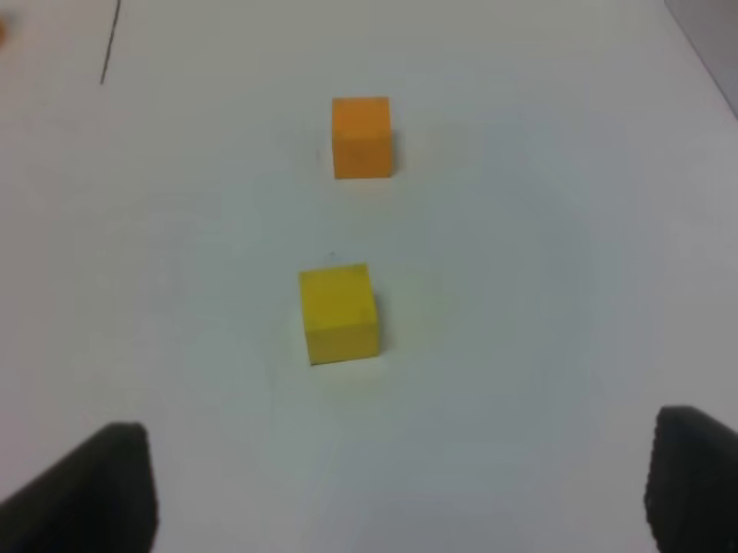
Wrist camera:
Compared with 0.09 m, is the orange cube seen at (360, 137) wider?
(A) Yes
(B) No
Answer: (B)
Which way does the yellow cube seen at (340, 312) have to go in the picture to reach the orange cube seen at (360, 137)? Up or down?
(A) up
(B) down
Answer: (A)
